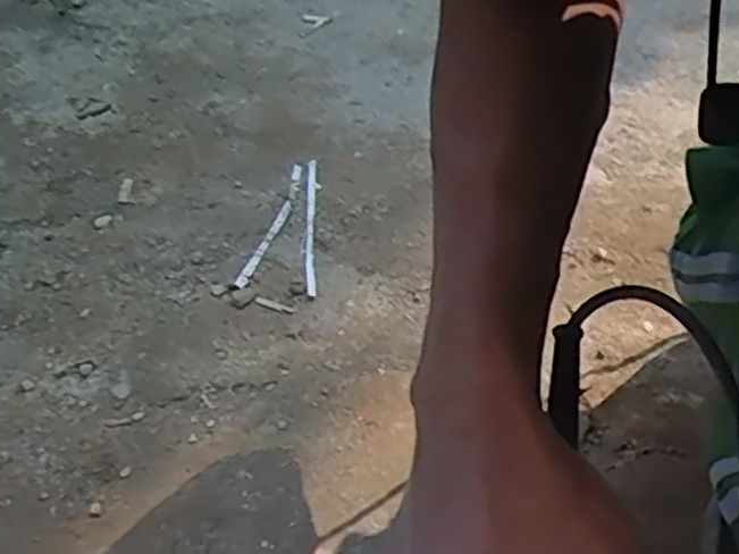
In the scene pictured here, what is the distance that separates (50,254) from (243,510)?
0.369 meters

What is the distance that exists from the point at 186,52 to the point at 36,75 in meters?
0.198

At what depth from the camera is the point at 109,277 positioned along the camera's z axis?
726mm

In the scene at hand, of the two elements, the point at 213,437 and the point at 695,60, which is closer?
the point at 213,437

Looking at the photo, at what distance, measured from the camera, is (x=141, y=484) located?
0.552 m

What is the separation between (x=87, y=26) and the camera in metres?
1.062

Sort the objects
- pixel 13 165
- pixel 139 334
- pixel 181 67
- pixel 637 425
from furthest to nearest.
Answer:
pixel 181 67, pixel 13 165, pixel 139 334, pixel 637 425

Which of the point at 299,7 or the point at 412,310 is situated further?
the point at 299,7

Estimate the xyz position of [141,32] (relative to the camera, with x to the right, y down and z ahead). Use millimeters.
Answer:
(-322, -345, 1072)

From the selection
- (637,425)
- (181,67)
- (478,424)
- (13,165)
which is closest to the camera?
(478,424)

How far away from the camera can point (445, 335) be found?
28.7cm

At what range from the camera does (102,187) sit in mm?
835

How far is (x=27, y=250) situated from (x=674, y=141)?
0.682 metres

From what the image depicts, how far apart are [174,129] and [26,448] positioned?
457 mm

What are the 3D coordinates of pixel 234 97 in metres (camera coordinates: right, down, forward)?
(-0.172, -0.229, 0.967)

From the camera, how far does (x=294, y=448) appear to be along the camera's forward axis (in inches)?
22.49

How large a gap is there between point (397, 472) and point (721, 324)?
24.9 centimetres

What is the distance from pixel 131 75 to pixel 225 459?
2.068ft

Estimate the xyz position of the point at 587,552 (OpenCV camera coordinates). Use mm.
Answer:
(68, 86, 240)

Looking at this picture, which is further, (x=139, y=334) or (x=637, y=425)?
(x=139, y=334)

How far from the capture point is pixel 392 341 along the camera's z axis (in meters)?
0.650

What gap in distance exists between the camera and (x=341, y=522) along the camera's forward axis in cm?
51.9

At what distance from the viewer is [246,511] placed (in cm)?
53.0
